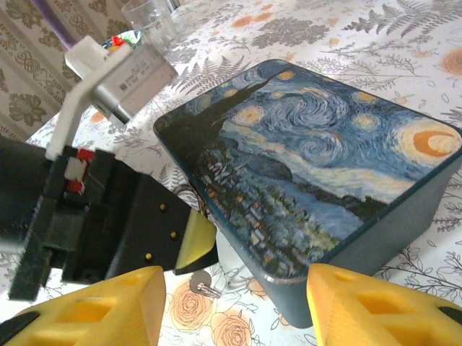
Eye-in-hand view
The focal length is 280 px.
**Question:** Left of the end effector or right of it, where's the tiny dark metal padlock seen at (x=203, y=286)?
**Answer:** Left

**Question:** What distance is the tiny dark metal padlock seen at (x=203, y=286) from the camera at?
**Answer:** 0.223 m

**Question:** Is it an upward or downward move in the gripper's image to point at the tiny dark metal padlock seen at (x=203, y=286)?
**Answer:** Down

